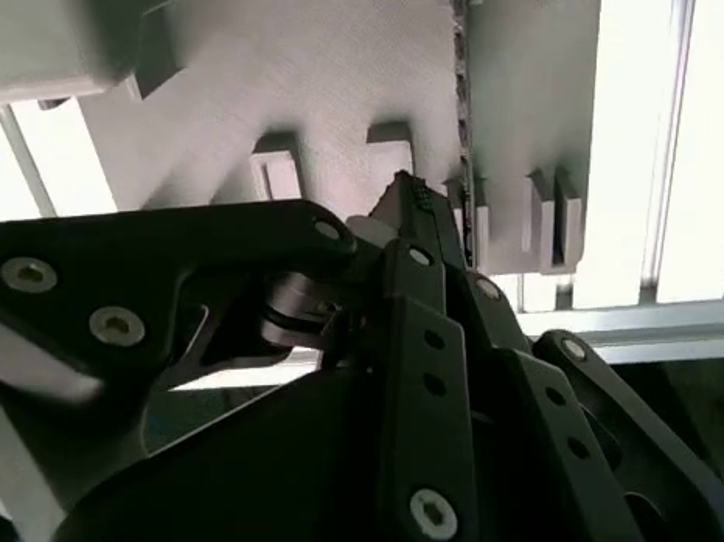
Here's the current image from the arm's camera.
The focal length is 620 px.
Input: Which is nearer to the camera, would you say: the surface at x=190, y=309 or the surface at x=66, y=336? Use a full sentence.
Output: Comparing the surface at x=190, y=309 and the surface at x=66, y=336, the smaller distance from the camera belongs to the surface at x=66, y=336.
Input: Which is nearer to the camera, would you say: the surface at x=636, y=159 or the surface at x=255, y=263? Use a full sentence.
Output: Comparing the surface at x=636, y=159 and the surface at x=255, y=263, the smaller distance from the camera belongs to the surface at x=255, y=263.
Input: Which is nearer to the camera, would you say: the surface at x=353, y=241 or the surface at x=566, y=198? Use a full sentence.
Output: Comparing the surface at x=353, y=241 and the surface at x=566, y=198, the smaller distance from the camera belongs to the surface at x=353, y=241.
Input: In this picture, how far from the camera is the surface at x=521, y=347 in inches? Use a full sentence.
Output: In this image, the depth of the surface at x=521, y=347 is roughly 4.5 inches.
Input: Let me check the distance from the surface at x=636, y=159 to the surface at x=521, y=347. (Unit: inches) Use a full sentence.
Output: As the crow flies, the surface at x=636, y=159 to the surface at x=521, y=347 is 6.8 inches.
